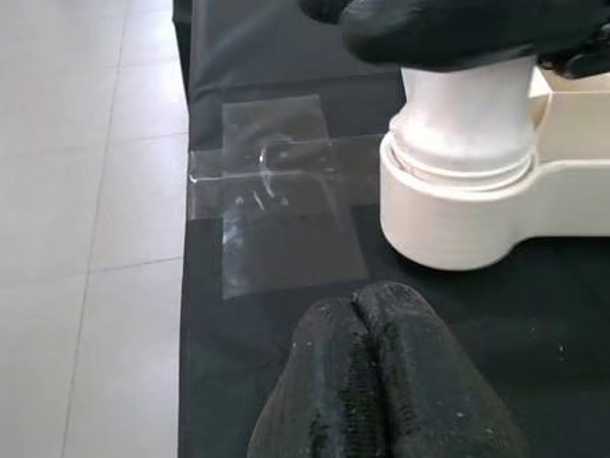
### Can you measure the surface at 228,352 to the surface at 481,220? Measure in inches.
Approximately 4.2 in

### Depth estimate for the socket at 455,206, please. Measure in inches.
Approximately 7.9 in

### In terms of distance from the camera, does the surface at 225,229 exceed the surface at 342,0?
Yes

